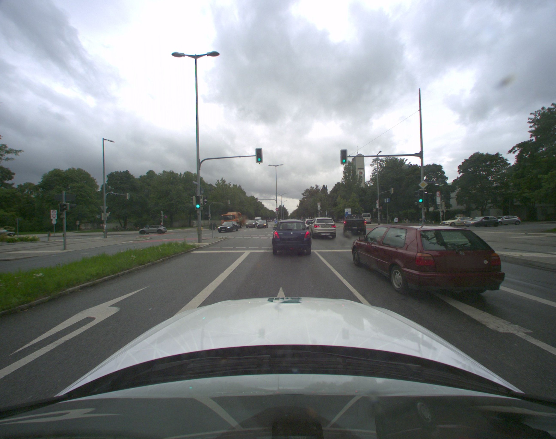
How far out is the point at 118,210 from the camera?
149 ft

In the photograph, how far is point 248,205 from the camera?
2908 inches

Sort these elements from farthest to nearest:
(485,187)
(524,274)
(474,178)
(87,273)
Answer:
(474,178)
(485,187)
(524,274)
(87,273)

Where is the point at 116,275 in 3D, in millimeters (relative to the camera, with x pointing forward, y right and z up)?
(5640, -4482, -1522)

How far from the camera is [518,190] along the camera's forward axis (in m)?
21.6

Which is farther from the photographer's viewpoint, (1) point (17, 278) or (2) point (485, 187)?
(2) point (485, 187)

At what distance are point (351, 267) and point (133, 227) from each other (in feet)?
176

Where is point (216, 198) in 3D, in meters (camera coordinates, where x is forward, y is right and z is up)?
(53.72, -16.89, 5.01)

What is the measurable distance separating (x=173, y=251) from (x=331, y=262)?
21.5ft

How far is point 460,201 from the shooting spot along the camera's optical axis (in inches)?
1811

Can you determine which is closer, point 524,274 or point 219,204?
point 524,274

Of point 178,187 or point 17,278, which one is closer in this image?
point 17,278

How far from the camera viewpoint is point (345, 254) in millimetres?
8797

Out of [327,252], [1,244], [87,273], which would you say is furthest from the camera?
[1,244]

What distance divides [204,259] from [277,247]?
285 centimetres

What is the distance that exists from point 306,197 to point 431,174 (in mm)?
42228

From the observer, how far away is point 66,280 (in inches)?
176

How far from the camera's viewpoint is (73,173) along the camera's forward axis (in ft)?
194

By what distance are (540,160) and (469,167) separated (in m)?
26.7

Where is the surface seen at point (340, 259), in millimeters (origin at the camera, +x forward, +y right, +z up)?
(7535, 2106, -1488)

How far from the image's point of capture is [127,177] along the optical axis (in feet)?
154

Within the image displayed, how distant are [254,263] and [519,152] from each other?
27175mm

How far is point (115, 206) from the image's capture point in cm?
4723
